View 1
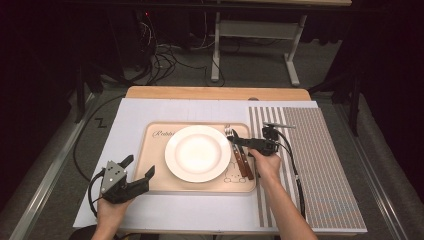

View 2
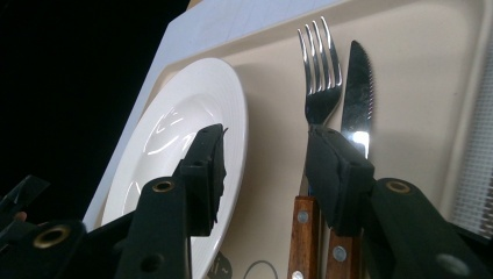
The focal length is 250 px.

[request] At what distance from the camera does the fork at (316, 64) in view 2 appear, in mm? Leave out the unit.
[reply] 157
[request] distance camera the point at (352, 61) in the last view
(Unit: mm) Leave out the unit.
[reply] 142
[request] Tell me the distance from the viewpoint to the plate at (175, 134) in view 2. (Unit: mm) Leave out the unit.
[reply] 260
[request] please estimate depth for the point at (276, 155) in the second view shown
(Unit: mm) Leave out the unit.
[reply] 163
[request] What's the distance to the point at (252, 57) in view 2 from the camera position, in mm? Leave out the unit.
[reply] 225
